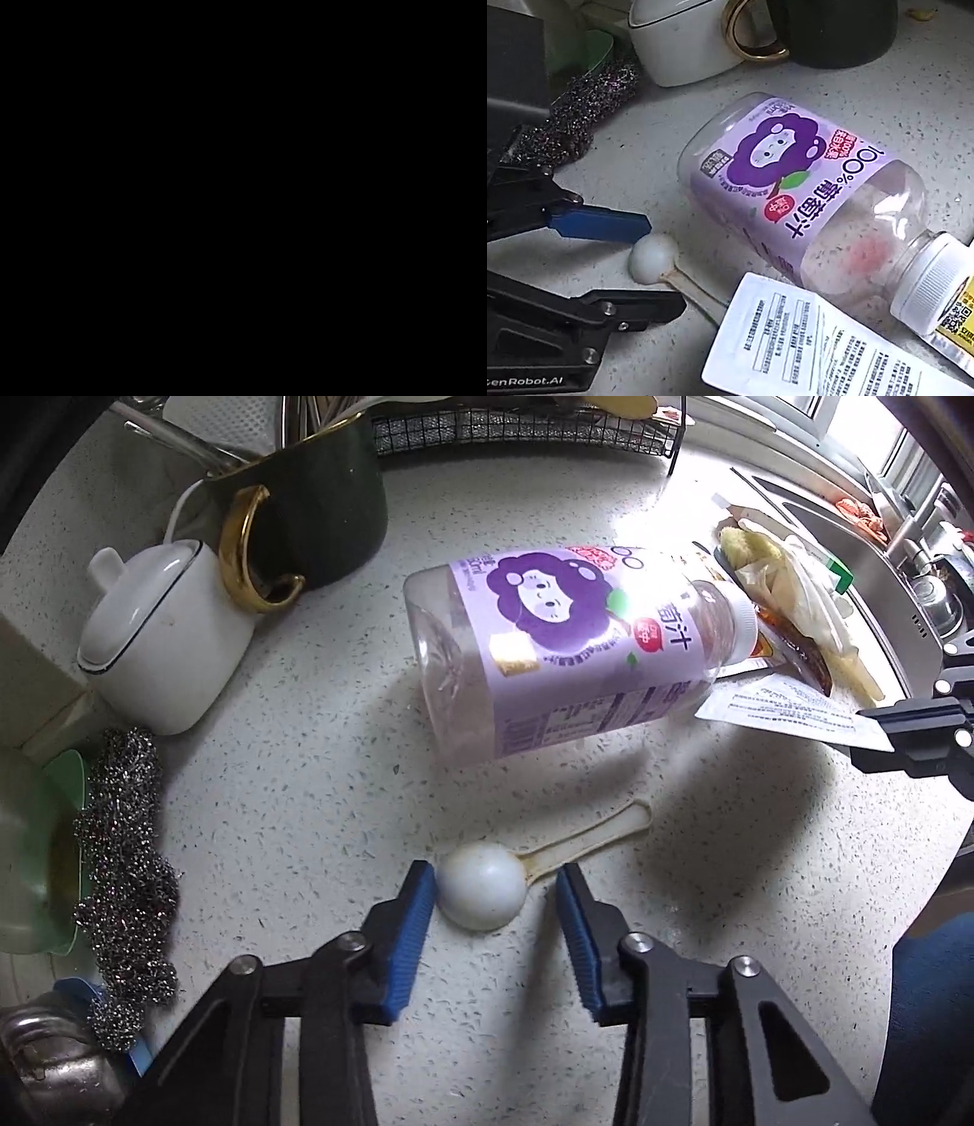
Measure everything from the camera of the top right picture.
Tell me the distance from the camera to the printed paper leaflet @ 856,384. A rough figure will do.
13 cm
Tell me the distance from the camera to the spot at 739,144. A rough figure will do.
19 cm
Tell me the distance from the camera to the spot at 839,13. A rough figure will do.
26 cm
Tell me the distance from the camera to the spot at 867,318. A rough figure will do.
17 cm
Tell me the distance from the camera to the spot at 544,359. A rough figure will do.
15 cm
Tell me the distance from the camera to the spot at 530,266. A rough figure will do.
27 cm
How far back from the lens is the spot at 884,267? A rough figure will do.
15 cm
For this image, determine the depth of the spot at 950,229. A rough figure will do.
19 cm
